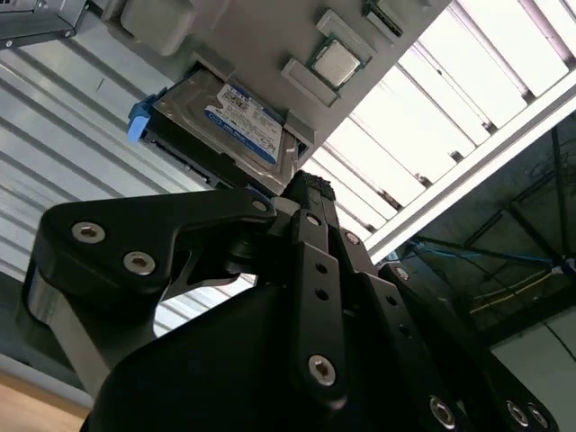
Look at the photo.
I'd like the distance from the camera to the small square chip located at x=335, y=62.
about 0.307 m
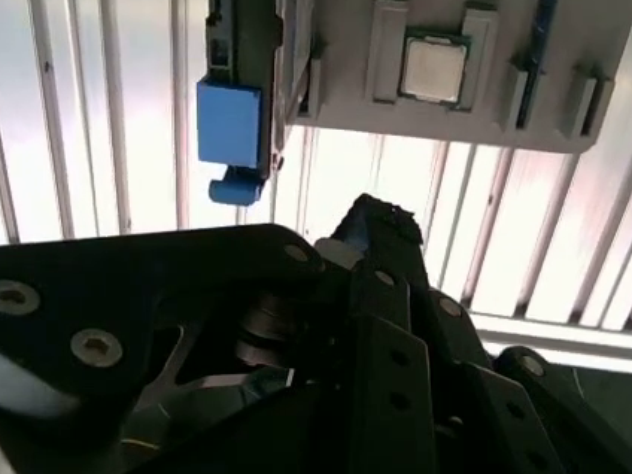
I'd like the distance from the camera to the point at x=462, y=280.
about 0.407 m
